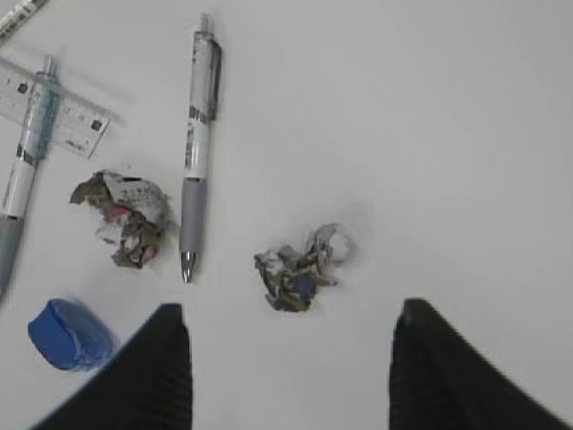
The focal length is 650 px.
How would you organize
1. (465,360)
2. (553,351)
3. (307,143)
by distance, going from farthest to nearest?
(307,143)
(553,351)
(465,360)

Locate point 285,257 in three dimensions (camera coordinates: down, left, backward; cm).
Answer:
(2.2, 0.1, -33.6)

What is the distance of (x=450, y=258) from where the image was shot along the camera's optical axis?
330mm

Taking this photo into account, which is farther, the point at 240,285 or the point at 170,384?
the point at 240,285

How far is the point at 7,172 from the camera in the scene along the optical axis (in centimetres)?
37.4

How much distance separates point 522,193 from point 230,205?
15.1 cm

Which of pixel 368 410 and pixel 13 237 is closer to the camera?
pixel 368 410

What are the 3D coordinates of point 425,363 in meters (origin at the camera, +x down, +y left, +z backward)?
(0.021, -0.020, -0.095)

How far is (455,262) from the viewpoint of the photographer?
0.330 m

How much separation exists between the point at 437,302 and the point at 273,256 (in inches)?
3.38

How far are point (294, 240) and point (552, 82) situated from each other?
0.511 ft

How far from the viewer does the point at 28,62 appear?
15.00 inches

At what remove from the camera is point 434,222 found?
1.094 ft

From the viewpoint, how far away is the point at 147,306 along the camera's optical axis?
0.353 meters

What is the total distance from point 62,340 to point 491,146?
0.769ft

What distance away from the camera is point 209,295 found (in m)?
0.348

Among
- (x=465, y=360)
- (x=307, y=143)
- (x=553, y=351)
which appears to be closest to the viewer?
(x=465, y=360)

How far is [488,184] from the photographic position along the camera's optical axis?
1.086 feet

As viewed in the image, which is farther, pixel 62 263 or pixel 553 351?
pixel 62 263

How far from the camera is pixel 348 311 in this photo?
1.101 ft

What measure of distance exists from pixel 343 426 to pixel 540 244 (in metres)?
0.134

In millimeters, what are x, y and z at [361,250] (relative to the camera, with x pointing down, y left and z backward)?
(19, -39, -338)

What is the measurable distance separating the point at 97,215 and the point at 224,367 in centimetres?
10.9
